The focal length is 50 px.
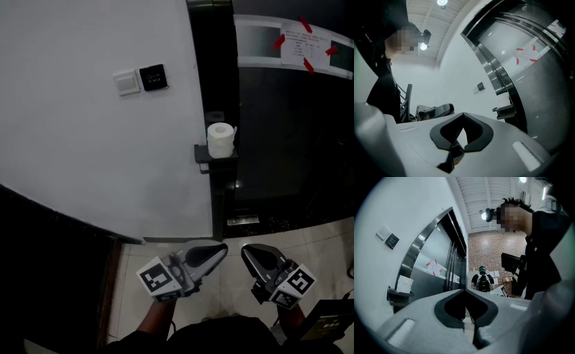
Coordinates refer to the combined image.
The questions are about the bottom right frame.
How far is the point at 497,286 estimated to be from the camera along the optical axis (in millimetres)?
2054

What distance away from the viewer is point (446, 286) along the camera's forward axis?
999 mm

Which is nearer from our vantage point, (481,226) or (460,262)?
(460,262)

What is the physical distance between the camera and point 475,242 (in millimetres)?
3590

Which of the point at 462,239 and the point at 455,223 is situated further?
the point at 462,239

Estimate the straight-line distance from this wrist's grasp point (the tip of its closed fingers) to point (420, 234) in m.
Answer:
0.637

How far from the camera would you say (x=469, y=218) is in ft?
11.377

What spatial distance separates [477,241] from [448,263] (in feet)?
10.424

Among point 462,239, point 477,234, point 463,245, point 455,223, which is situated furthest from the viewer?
point 477,234

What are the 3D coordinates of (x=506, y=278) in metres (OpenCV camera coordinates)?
(1.790, 0.614, 1.821)

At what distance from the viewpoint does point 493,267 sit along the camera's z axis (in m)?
2.477

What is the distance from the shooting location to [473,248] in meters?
3.376

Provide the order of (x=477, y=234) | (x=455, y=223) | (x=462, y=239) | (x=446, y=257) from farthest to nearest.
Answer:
(x=477, y=234), (x=462, y=239), (x=455, y=223), (x=446, y=257)

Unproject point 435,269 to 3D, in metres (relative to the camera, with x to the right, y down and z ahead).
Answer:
(-0.518, 0.092, 0.872)

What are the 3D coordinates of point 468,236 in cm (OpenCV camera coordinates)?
(35.4, -236.8, 412.9)

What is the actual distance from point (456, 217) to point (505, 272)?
366.3cm

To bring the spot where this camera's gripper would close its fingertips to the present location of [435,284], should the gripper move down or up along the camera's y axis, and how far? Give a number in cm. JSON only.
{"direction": "down", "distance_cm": 28.6}

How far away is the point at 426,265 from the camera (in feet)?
2.228

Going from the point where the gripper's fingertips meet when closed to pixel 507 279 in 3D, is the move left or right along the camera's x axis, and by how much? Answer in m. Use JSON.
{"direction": "right", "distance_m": 1.759}

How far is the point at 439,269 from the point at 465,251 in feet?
6.160

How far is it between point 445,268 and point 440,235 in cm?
78.8

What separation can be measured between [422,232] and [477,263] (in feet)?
8.854

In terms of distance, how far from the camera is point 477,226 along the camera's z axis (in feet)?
13.275

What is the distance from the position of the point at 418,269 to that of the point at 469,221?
16.244ft

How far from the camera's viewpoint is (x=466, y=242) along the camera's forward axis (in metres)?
3.420

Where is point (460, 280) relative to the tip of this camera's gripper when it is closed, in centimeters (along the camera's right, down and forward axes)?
(-17.3, 59.6, 192.2)
